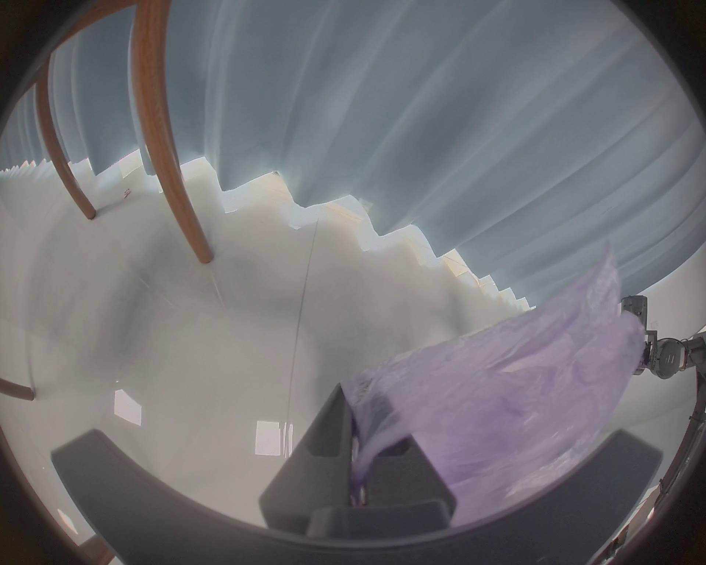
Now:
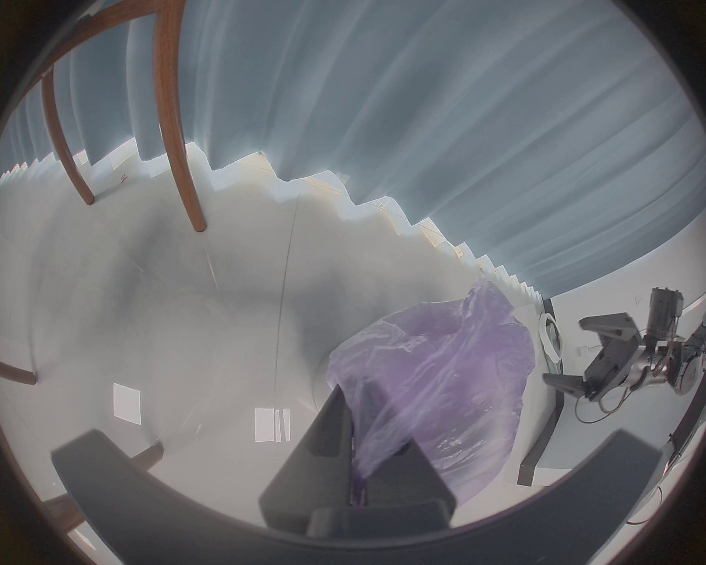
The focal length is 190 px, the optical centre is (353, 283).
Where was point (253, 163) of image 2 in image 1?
[268, 184]
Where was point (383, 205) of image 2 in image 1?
[407, 235]
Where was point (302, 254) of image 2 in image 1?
[319, 292]
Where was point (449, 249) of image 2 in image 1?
[472, 281]
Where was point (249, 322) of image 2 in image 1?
[256, 368]
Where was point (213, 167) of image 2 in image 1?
[224, 187]
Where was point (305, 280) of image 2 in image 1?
[320, 322]
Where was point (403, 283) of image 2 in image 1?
[426, 322]
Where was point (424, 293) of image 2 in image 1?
[446, 333]
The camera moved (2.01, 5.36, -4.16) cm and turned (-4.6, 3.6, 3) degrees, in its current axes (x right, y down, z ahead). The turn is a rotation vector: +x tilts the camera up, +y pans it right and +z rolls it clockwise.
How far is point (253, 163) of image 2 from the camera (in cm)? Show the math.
In image 1: (268, 184)
Lens distortion: too large to triangulate
Depth by eye ~ 41.9 cm
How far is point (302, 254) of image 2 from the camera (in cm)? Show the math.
In image 1: (319, 292)
Lens distortion: small
Without the rotation = (319, 292) rotated by (4.6, -3.6, -3) degrees = (307, 279)
Parallax in y = 279 - 254 = 25 px
Pixels from centre = 279 - 283 = -4 px
Depth = (focal length * move down - pixels from centre * move ahead) / parallax = (190 * 5.36 - (-4) * (-4.16)) / 25 = (1018.4 - 16.64) / 25 = 1001.76 / 25 = 40.1 cm
